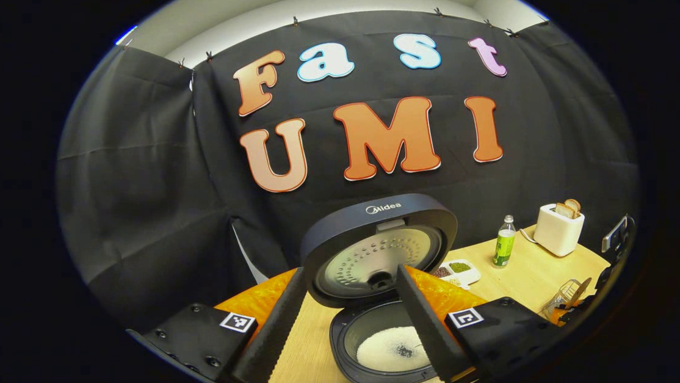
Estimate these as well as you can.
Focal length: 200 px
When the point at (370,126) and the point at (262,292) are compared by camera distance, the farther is the point at (370,126).
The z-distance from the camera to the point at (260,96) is 75.1 centimeters.
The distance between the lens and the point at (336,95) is 68.4 centimeters.
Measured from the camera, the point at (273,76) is 72.1 centimeters away.
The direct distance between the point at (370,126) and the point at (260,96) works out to 53.9 centimeters.
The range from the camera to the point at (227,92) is 76.4 centimeters.
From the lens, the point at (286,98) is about 73.1 centimeters away.
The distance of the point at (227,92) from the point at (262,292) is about 107.0 centimeters.
